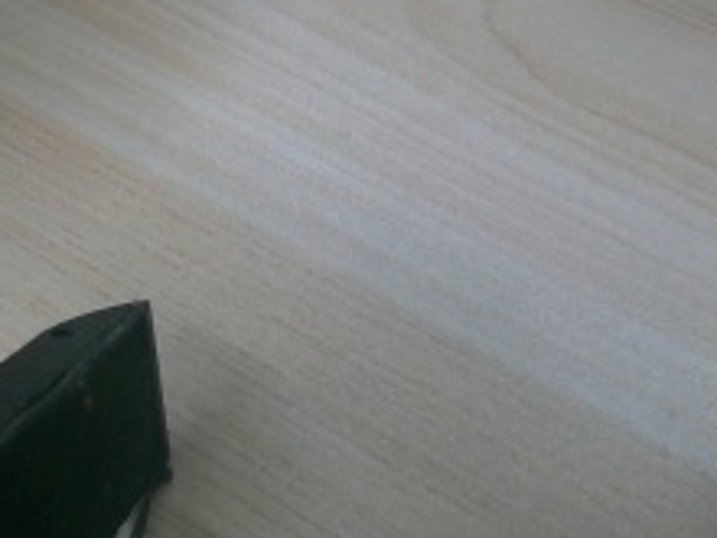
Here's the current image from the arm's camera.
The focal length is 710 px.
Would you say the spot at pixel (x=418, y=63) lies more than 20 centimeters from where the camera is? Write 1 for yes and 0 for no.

0

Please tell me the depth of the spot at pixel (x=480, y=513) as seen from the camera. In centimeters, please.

9.2 centimeters

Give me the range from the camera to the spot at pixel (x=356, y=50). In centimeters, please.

13.3 centimeters

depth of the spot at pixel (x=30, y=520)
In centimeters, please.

6.4 centimeters

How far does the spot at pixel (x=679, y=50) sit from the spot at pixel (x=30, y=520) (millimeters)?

123 millimeters

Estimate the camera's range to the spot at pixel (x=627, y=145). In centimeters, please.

11.6 centimeters

